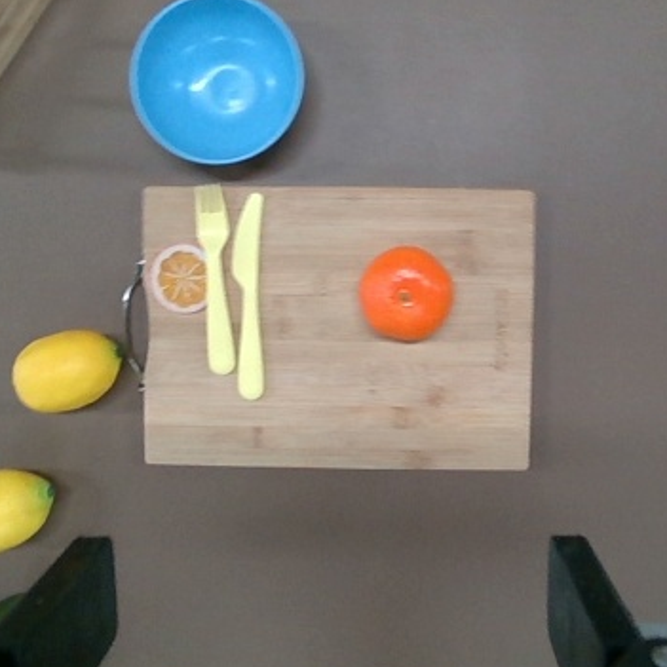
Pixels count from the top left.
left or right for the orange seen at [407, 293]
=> right
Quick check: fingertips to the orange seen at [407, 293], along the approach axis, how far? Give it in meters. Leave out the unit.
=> 0.404
